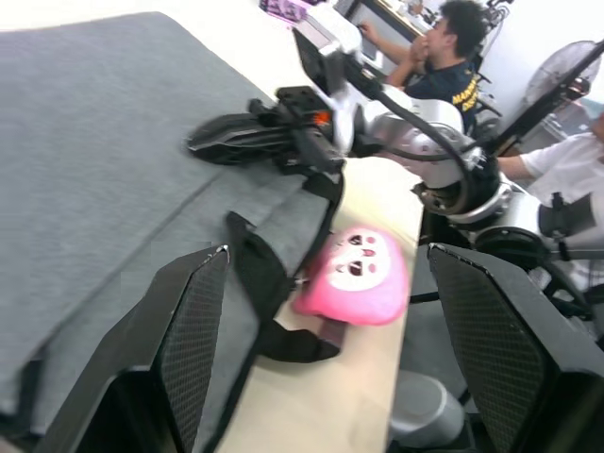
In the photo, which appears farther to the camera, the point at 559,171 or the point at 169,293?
the point at 559,171

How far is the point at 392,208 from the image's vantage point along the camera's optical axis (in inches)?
19.88

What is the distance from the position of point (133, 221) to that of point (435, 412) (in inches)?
14.35

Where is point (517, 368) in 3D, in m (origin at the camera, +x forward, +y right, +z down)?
(0.062, 0.037, 0.024)

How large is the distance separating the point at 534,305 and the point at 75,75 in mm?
316

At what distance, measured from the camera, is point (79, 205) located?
0.645 feet

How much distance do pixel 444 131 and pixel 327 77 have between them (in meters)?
0.123

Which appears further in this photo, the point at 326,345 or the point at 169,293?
the point at 326,345

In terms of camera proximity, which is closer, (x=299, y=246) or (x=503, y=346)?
(x=503, y=346)

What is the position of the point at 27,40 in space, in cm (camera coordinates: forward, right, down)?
(27.4, -20.1, -13.8)

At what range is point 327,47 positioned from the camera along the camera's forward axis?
0.788 ft

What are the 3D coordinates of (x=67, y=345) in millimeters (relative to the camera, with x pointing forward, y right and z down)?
(156, -98, 50)

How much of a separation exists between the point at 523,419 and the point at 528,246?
0.333 metres

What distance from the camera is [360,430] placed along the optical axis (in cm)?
26.6

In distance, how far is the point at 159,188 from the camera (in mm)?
233

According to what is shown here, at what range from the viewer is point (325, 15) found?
25.3 cm

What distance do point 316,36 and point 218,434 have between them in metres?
0.243

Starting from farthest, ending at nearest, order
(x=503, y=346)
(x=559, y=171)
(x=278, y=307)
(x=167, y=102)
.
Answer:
(x=559, y=171) > (x=167, y=102) > (x=278, y=307) > (x=503, y=346)

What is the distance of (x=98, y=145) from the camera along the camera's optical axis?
233 mm

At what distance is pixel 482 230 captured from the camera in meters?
0.372

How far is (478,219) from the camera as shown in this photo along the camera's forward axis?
0.364 metres

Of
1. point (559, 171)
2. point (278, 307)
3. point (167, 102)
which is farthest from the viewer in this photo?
point (559, 171)

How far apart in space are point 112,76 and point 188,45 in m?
0.147
